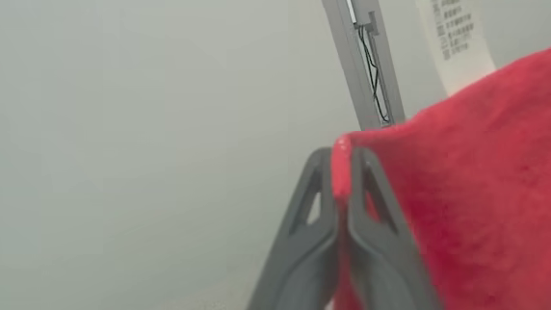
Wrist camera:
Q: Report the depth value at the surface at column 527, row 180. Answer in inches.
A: 5.1 inches
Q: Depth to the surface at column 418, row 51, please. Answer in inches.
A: 24.9 inches
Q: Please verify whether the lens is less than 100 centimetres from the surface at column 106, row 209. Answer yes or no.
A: yes
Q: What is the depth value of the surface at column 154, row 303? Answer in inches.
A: 29.8 inches
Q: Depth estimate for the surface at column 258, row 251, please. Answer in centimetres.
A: 73.1 centimetres
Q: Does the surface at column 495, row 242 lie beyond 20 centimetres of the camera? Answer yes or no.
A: no
